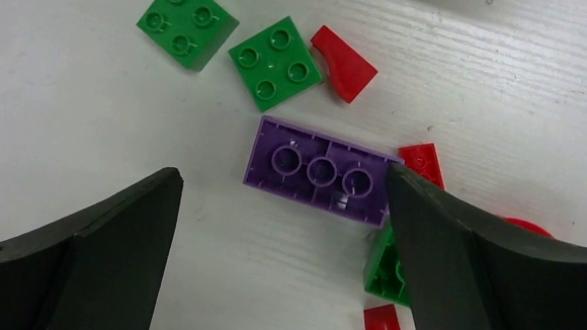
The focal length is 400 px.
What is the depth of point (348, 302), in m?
0.199
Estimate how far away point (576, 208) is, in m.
0.184
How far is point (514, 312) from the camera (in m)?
0.063
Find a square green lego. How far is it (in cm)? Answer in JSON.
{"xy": [185, 22], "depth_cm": 17.8}
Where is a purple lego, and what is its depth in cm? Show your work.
Position in the image: (313, 169)
Opposite edges: (311, 205), (333, 138)
Apparent size = √((333 − 311)² + (205 − 138)²) = 71 px
Real size ≈ 3.1 cm
Depth = focal length × real size / apparent size = 400 × 3.1 / 71 = 17.5 cm
